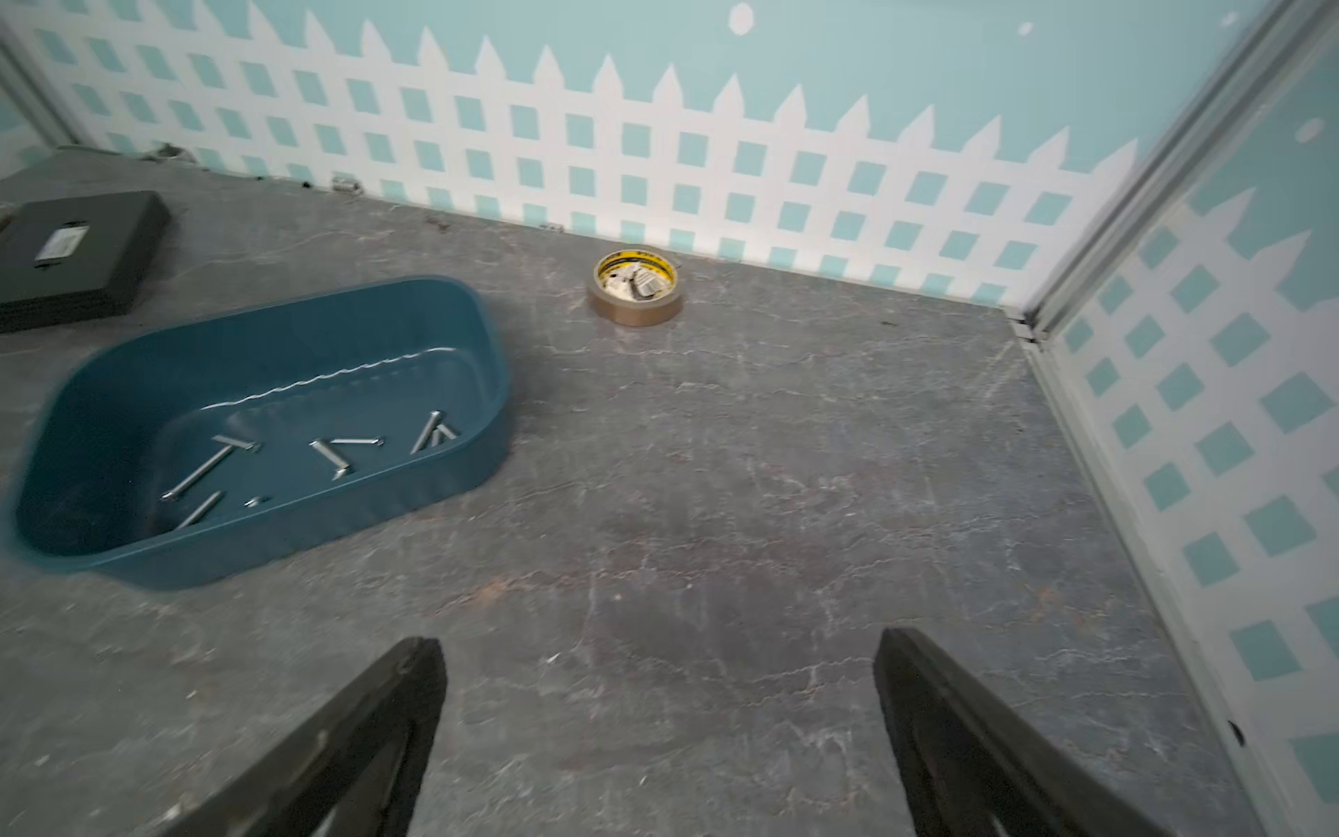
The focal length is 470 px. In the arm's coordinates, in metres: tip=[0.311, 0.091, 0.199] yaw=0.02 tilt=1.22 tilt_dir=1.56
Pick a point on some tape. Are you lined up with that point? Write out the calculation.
Tape: pixel (635, 293)
Spot straight below the gripper: (632, 791)
Error right in the picture: about -0.016 m
Error up in the picture: about 0.354 m
Picture right, in the arm's axes = (cos(yaw), sin(yaw)) = (cos(0.02), sin(0.02)) = (1.000, 0.020)
Picture up, in the arm's axes = (-sin(yaw), cos(yaw)) = (-0.020, 1.000)
Move = error right * picture right + error up * picture up = -0.016 * (1.000, 0.020) + 0.354 * (-0.020, 1.000) = (-0.023, 0.354) m
Target = tip + move = (0.311, 0.091) + (-0.023, 0.354) = (0.288, 0.445) m
Distance to move = sqrt((-0.023)^2 + 0.354^2) = 0.355 m
Lined up (within 0.02 m)? 0.355 >= 0.02, so no
